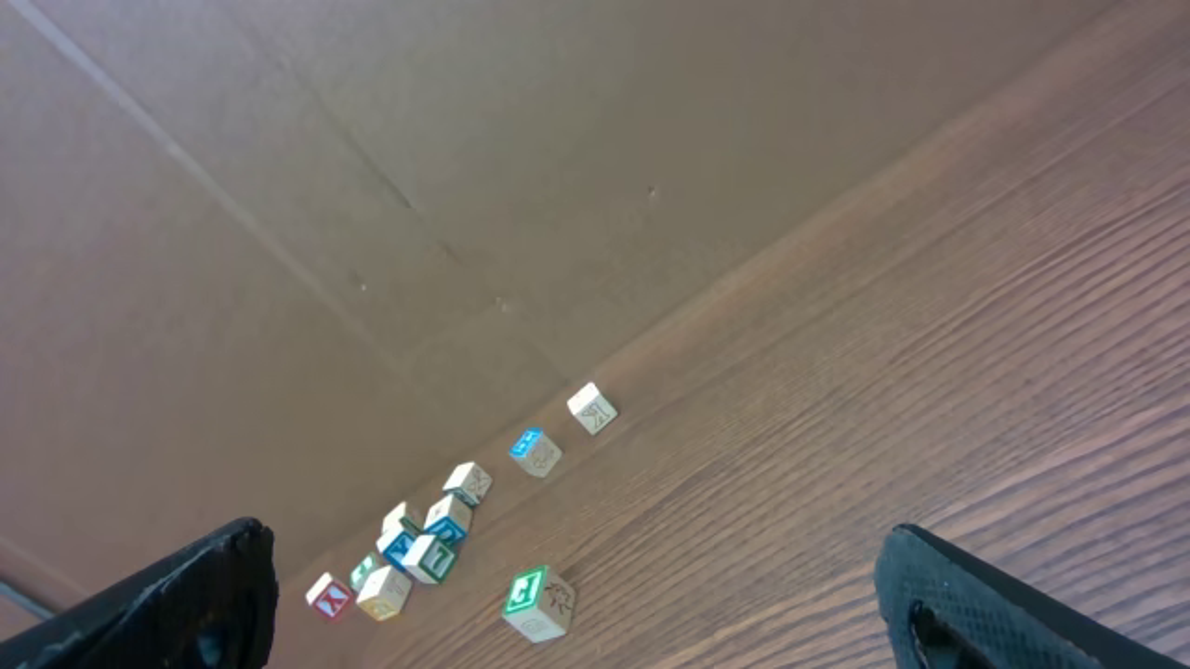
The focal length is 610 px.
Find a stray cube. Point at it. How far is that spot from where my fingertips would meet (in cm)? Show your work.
Where the fingertips would meet: at (588, 553), depth ~ 9.5 cm
Stray cube: at (385, 588), depth ~ 52.1 cm
Forward = object depth - fingertip depth = 52.1 - 9.5 = 42.6 cm
Right of the fingertips ~ -17.7 cm
Down from the fingertips ~ 18.8 cm
Total distance = sqrt(forward**2 + right**2 + down**2) = sqrt(42.6**2 + (-17.7)**2 + 18.8**2) = 49.8 cm
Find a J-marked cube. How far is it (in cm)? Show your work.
Position in the image: (540, 604)
Edge pixels: (514, 581), (566, 628)
Span in pixels = sqrt((566 - 514)**2 + (628 - 581)**2) = 70 px
True span ~ 4.4 cm
Distance from the camera = focal length * true span / span in pixels = 610 * 4.4 / 70 = 38.3 cm
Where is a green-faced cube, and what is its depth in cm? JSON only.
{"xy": [428, 564], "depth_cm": 51.3}
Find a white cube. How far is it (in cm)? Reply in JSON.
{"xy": [469, 482], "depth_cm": 58.0}
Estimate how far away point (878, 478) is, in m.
0.305
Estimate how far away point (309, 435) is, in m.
0.713
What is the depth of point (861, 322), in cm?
40.9
